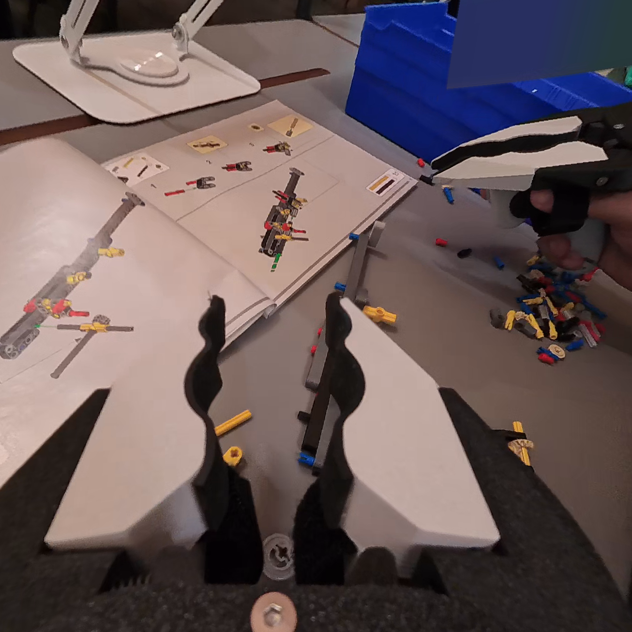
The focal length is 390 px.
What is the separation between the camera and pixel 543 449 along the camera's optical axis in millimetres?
258

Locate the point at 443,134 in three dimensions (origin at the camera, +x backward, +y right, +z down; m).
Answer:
(-0.462, 0.134, -0.195)

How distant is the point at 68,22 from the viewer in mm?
369

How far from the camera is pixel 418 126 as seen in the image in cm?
47.3

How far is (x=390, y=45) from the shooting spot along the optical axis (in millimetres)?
446

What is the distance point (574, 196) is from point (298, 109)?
330 mm

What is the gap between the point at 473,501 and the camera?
0.227ft

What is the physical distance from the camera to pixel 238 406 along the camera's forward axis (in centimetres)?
21.3

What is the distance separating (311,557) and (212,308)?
12.5cm

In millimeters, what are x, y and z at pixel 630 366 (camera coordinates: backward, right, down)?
(-343, 253, 44)

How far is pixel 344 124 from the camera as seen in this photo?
498 millimetres

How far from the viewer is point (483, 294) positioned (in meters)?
0.350

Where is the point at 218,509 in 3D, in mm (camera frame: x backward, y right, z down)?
(-72, -20, 38)

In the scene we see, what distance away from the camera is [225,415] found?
0.681ft
